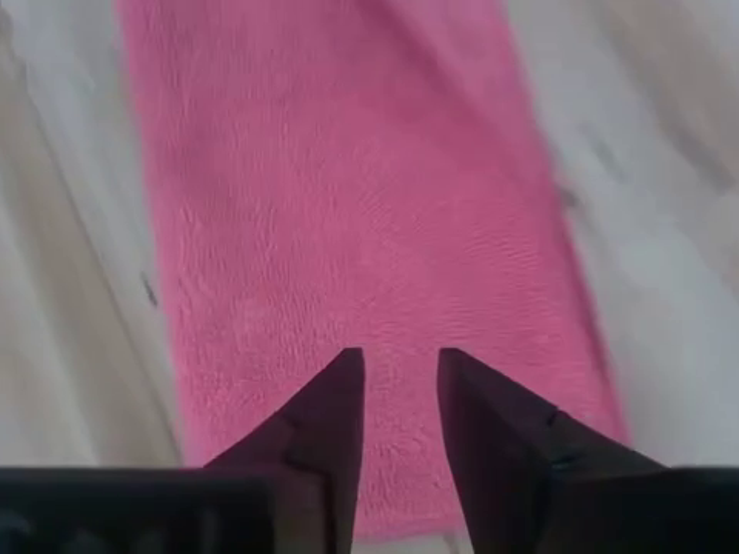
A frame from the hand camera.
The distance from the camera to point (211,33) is 21.8 cm.
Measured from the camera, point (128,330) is 20.3 cm away.
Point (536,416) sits 7.3 cm from the camera.
